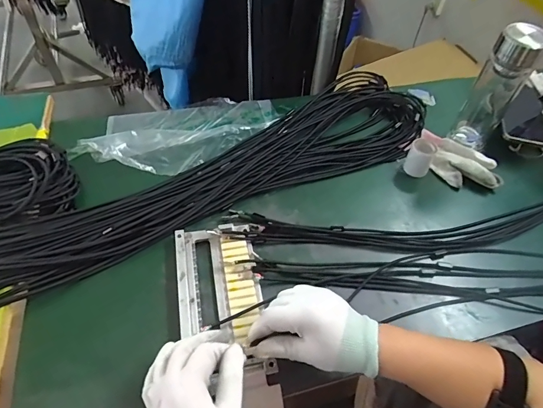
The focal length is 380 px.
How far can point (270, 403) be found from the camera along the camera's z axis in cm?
39.8

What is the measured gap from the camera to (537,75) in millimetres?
765

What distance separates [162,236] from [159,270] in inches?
1.84

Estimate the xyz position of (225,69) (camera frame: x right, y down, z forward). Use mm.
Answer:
(-105, -307, 869)

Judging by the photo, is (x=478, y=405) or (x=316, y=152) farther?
(x=316, y=152)

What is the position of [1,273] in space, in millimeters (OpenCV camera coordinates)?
(-314, 81, 454)

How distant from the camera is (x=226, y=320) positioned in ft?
1.471

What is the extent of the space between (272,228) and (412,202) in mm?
228

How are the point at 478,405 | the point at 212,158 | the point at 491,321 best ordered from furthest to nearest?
the point at 212,158
the point at 491,321
the point at 478,405

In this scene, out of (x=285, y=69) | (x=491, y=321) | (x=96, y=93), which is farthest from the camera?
(x=96, y=93)

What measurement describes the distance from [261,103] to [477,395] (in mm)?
554

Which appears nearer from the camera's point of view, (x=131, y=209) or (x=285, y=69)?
(x=131, y=209)

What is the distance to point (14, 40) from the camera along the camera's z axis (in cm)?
192.3

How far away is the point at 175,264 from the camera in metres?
0.482

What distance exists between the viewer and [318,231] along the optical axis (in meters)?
0.534

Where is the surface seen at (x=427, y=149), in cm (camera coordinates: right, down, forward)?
(24.8, -8.7, 59.0)

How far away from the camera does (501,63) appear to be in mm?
540

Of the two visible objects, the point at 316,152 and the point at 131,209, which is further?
the point at 316,152

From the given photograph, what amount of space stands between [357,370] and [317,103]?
0.480m

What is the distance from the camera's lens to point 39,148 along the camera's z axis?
21.40 inches

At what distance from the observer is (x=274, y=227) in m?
0.534

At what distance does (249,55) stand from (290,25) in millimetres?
171

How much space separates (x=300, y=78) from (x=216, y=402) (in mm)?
570
